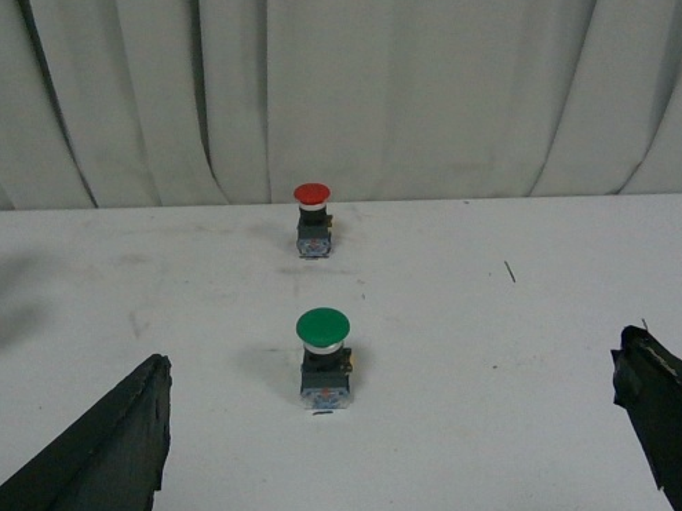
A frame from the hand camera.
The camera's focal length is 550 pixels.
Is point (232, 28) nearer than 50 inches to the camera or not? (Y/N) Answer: Y
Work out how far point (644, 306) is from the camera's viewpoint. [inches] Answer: About 20.9 inches
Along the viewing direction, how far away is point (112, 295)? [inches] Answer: About 21.9 inches
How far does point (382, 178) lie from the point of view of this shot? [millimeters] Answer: About 684 millimeters
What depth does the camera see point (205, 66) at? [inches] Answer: About 22.9 inches
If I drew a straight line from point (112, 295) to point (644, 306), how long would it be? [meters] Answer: About 0.524 meters
